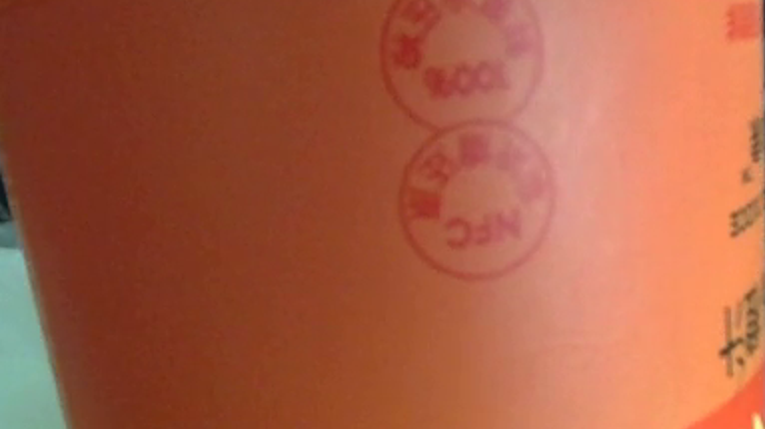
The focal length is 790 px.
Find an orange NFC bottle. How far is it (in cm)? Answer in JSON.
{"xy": [370, 60], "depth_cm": 4.9}
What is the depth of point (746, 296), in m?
0.06
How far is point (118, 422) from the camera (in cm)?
5.8
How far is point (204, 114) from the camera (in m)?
0.05
